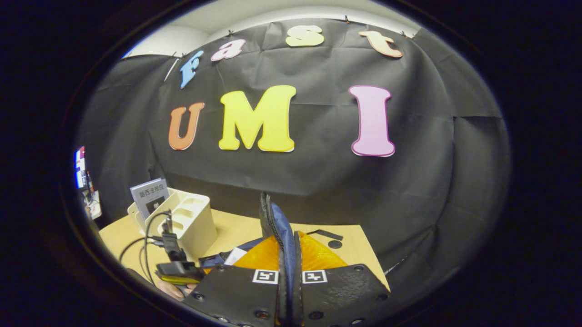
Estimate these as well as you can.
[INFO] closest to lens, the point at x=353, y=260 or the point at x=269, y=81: the point at x=353, y=260
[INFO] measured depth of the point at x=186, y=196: 18.5in
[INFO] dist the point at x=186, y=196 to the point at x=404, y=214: 35.4in
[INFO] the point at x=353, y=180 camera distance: 20.4in
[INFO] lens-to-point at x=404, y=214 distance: 19.0in
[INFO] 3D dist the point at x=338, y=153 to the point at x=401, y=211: 16.1in
